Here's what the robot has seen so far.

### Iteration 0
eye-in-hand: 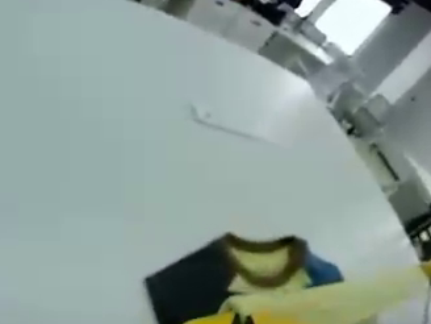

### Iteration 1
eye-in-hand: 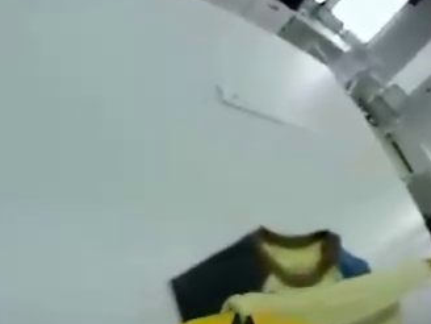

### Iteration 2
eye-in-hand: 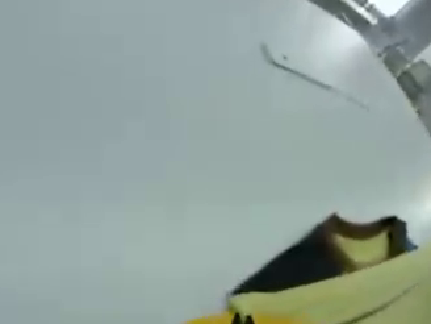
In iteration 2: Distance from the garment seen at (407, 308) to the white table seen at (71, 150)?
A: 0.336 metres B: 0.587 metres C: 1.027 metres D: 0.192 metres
A
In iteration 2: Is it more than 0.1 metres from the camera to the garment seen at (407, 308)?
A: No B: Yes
B
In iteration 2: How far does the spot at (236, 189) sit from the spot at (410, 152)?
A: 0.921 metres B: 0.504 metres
B
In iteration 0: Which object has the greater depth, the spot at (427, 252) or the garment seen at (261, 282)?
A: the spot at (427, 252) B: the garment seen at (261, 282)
A
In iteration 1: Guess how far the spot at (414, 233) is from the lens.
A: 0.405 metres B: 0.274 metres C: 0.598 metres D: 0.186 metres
C
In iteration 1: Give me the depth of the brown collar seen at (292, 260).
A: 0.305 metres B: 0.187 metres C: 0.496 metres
A
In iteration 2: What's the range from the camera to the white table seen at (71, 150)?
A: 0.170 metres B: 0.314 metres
A
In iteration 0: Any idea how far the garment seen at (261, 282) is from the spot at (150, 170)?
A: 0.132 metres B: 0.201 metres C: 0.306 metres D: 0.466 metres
B
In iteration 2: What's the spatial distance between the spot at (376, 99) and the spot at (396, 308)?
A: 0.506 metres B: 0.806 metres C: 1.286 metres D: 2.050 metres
A
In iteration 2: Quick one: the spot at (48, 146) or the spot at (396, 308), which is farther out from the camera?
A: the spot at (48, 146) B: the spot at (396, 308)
B
